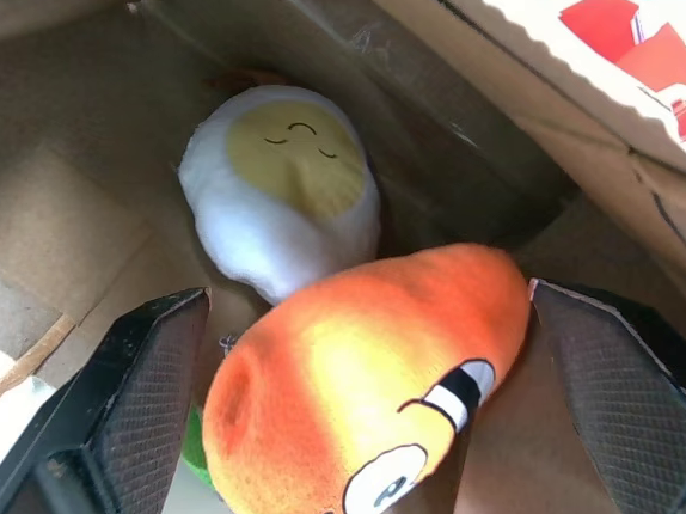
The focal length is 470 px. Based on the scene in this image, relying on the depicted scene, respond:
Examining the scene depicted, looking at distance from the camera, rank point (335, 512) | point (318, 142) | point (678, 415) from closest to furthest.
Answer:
point (678, 415), point (335, 512), point (318, 142)

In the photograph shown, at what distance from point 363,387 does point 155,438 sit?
4.5cm

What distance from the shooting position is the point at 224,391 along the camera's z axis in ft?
0.361

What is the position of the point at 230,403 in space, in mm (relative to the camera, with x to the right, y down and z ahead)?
(-26, 34, 108)

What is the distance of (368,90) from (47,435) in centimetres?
20.2

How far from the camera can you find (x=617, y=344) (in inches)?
3.08

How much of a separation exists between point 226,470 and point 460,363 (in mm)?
59

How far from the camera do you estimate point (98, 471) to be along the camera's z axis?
0.060 metres

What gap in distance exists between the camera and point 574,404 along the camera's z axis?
0.303ft

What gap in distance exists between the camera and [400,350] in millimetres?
110

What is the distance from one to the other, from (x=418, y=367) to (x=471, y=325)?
20 mm

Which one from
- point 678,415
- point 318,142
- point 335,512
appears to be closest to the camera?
point 678,415

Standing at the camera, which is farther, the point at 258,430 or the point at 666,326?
the point at 258,430

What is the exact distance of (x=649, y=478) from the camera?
0.071 m

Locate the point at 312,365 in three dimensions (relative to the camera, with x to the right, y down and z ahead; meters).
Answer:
(-0.007, 0.024, 0.105)

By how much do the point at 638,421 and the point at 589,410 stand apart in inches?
0.51

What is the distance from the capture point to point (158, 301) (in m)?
0.085

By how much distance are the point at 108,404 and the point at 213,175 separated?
0.114 meters

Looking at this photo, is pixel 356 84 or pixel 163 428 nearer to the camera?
pixel 163 428

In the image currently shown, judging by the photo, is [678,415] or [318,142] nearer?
[678,415]

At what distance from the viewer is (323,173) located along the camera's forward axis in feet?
0.590

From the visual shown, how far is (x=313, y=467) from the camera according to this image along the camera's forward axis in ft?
0.325

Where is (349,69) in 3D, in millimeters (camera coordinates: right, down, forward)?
(3, -88, 219)
